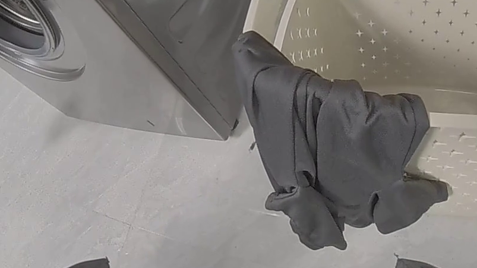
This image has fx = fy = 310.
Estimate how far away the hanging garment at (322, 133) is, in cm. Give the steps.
Actual span: about 14.1 cm
Endpoints: (257, 149), (426, 110)
Apparent span = sqrt((426 - 257)^2 + (149 - 110)^2) = 173 px
Depth = focal length * actual span / apparent span = 310 * 14.1 / 173 = 25.3 cm
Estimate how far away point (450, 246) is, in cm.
39.3
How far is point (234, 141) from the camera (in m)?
0.65
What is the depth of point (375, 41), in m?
0.48
